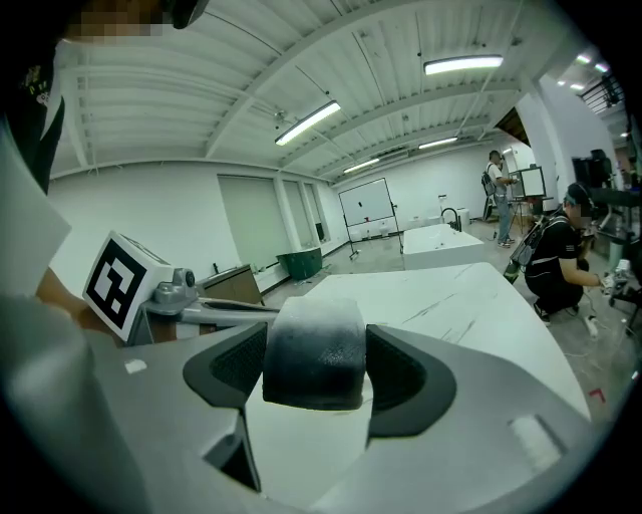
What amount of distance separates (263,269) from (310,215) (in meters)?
2.28

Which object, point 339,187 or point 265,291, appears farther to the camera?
point 339,187

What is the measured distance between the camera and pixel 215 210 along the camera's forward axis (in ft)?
7.43

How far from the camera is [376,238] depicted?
521.6 centimetres

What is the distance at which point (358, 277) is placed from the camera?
650mm

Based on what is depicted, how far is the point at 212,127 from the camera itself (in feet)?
5.10

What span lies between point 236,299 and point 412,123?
5194 mm

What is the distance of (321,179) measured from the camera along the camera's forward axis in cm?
483.1

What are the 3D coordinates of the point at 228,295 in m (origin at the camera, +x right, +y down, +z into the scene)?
(-1.270, 0.603, 1.860)

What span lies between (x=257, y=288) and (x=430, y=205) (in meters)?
5.55

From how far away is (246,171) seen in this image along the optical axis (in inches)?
112.02

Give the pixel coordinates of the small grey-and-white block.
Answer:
(312,351)

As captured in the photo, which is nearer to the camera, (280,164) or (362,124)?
(362,124)

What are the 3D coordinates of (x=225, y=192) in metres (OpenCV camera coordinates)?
(-1.868, -1.181, 2.578)

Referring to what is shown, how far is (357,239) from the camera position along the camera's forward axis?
5.50 metres

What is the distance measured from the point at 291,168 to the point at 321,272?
293.0cm

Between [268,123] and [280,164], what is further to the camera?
[280,164]

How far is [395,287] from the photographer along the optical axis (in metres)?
0.48
